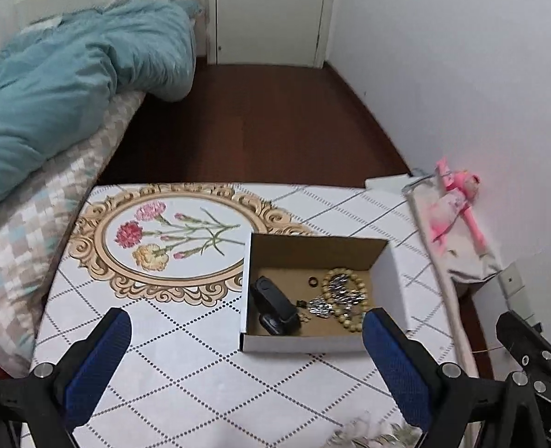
Taking the surface at (x=71, y=376) as the reference, the surface at (x=166, y=260) is farther away by 304 millimetres.
Taking the surface at (x=132, y=386) as the reference, the surface at (x=32, y=155) is farther away by 92 millimetres.
Taking the surface at (x=56, y=307) as the reference, the surface at (x=325, y=116) is farther away by 1256 millimetres.
The surface at (x=17, y=126) is at a depth of 303 millimetres.
The surface at (x=56, y=307) and the surface at (x=166, y=260) sit about 174 millimetres from each other.
The vector from the surface at (x=325, y=116) to the surface at (x=32, y=155) has a length of 1476 millimetres.
